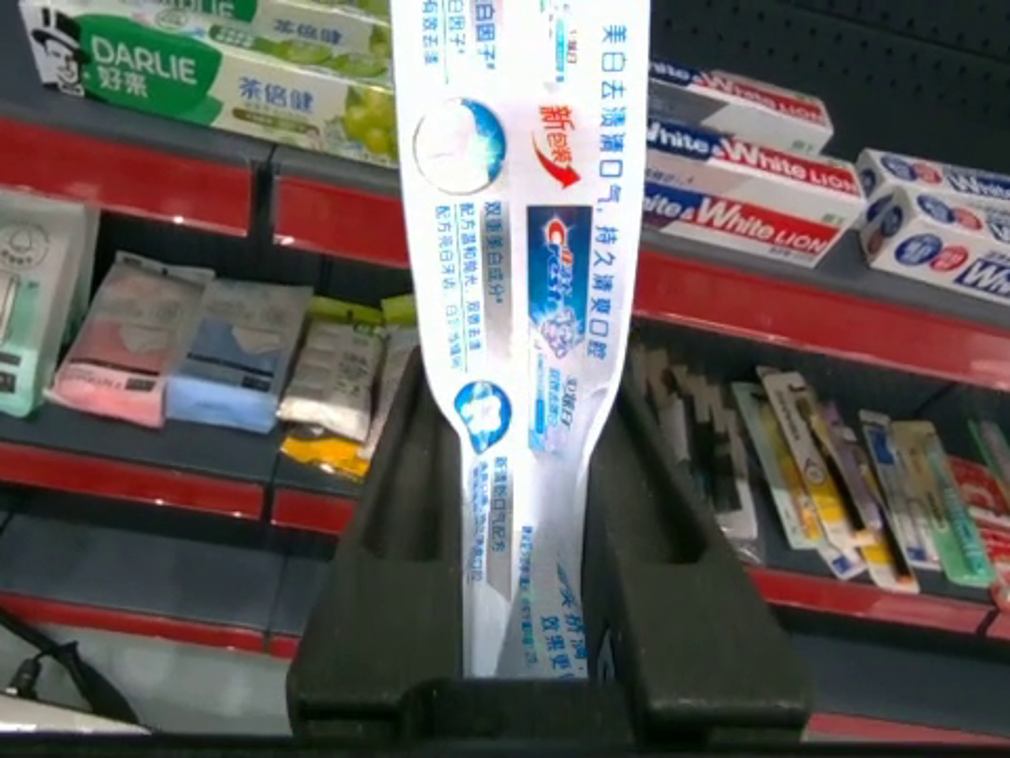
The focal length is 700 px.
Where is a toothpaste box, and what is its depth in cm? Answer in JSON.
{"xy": [752, 198], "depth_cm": 41.3}
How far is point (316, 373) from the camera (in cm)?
78.6
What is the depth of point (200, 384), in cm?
75.0
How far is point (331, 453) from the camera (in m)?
0.767
